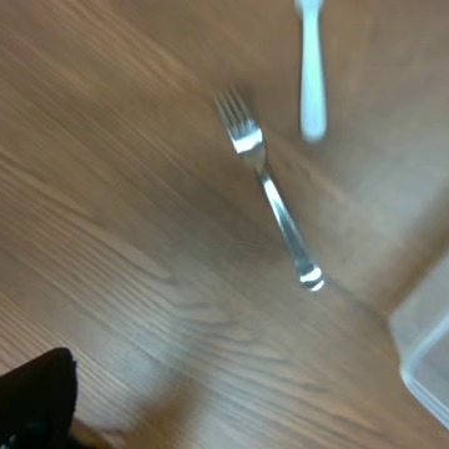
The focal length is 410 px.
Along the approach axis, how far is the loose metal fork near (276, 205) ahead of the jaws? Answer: I'd say 10.5in.
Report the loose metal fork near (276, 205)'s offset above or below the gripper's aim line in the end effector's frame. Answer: Move 2.8in down.
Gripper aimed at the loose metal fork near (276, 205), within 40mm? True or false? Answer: false
